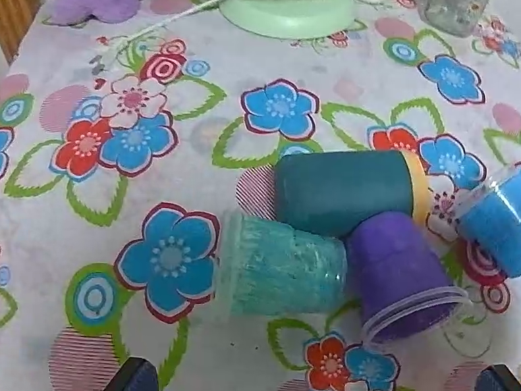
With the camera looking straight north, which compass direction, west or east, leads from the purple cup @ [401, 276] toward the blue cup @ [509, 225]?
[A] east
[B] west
A
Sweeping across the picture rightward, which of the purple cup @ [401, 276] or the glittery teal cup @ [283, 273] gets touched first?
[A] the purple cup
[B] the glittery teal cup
B
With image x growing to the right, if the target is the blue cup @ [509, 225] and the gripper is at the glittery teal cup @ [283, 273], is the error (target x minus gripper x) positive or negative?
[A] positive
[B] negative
A
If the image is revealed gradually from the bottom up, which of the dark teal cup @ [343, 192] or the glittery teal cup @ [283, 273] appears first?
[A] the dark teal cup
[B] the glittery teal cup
B
